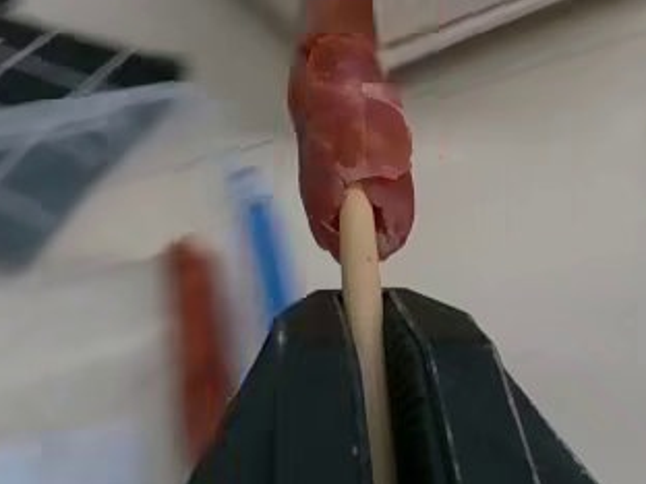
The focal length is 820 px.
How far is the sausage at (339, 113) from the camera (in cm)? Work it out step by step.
True size ≈ 1.7 cm
Edges: (292, 120), (401, 105)
Size in pixels = √((401 − 292)² + (120 − 105)²) = 110 px
Depth = focal length × true size ÷ size in pixels = 820 × 1.7 ÷ 110 = 12.7 cm
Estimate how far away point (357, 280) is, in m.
0.099
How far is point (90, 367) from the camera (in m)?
0.273
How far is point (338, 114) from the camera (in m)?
0.125
